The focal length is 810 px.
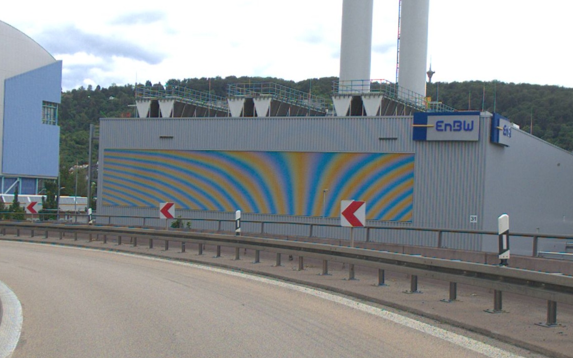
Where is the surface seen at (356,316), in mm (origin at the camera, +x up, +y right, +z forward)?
(-1857, 994, 11344)

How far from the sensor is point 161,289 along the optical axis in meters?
15.9

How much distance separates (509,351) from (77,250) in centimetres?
2383

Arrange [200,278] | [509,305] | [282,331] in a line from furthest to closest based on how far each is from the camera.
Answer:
[200,278]
[509,305]
[282,331]

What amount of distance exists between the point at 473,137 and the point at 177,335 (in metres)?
51.1

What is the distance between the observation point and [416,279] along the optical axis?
44.8ft

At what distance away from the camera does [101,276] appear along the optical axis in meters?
19.2

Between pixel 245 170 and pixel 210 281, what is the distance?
167 ft

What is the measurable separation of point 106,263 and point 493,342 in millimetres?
16473

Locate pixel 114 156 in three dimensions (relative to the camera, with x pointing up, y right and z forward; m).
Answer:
(1.96, -15.90, 74.48)

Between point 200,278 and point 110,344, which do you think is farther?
point 200,278

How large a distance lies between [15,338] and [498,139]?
176ft

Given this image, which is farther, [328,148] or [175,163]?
[175,163]

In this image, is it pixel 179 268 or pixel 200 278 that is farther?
pixel 179 268

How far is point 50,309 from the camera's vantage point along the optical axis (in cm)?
1302

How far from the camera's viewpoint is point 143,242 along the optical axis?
31.0 m

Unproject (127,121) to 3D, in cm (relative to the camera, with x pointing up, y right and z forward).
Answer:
(498, -1459, 7393)

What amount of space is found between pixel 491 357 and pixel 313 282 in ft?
25.8

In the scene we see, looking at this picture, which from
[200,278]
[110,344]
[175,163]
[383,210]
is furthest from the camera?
[175,163]

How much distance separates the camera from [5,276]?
19907mm

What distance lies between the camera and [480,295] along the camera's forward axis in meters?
12.9

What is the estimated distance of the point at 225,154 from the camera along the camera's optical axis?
69.1m

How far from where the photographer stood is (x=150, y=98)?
7453 centimetres
